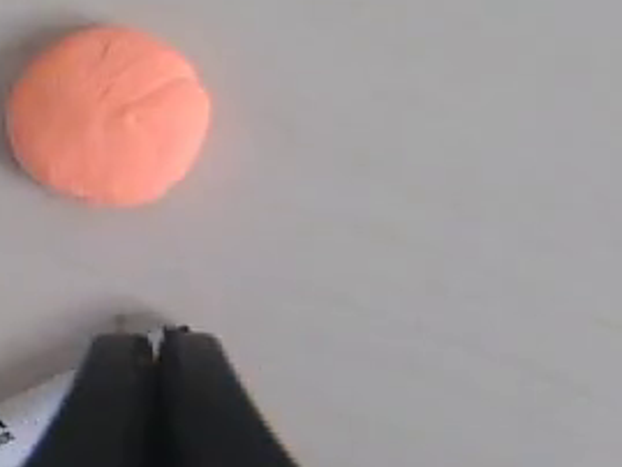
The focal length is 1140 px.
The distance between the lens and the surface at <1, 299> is 0.29 meters.
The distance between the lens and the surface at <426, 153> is 0.29 meters.
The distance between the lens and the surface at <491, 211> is 0.29 meters.
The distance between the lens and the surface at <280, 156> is 0.29 meters.
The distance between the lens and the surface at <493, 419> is 0.29 meters.
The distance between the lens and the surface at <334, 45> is 0.29 meters.
